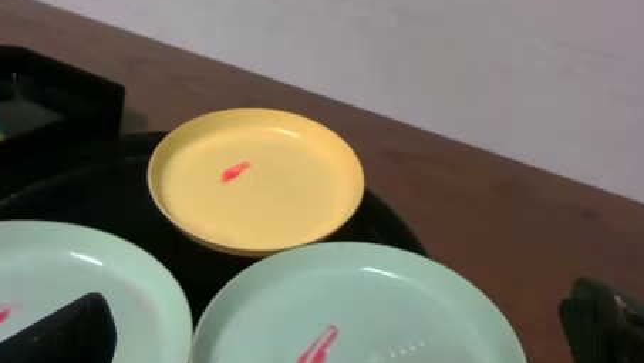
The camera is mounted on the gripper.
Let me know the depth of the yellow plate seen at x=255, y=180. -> 41.5 centimetres
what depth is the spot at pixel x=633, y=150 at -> 53.8 centimetres
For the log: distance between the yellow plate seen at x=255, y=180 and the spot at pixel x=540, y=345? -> 26.1 centimetres
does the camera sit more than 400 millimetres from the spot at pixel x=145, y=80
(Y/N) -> Y
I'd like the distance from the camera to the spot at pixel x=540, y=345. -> 33.8 centimetres
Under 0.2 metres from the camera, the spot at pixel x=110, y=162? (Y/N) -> N
